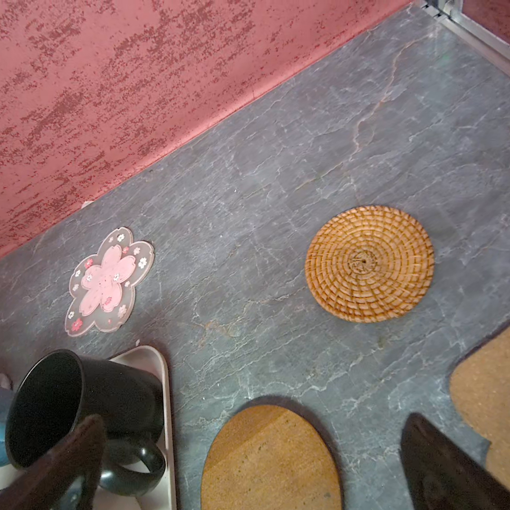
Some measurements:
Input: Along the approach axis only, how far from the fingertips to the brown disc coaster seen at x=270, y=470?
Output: 2.9 in
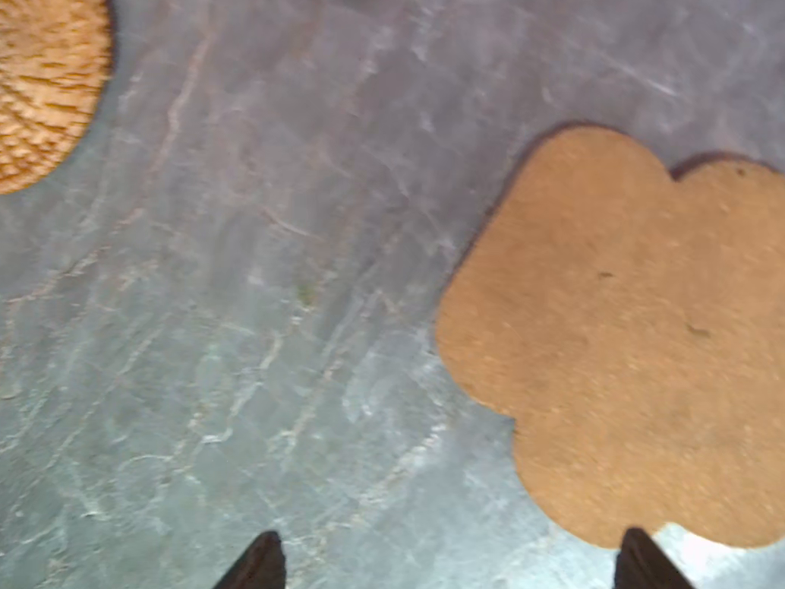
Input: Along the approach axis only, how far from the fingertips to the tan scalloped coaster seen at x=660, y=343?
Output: 2.7 in
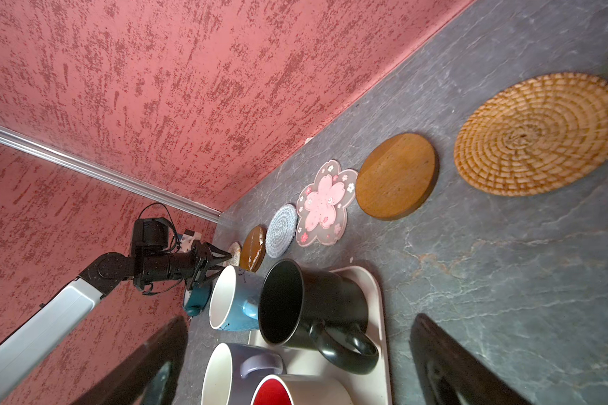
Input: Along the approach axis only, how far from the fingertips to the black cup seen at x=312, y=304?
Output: 3.5 in
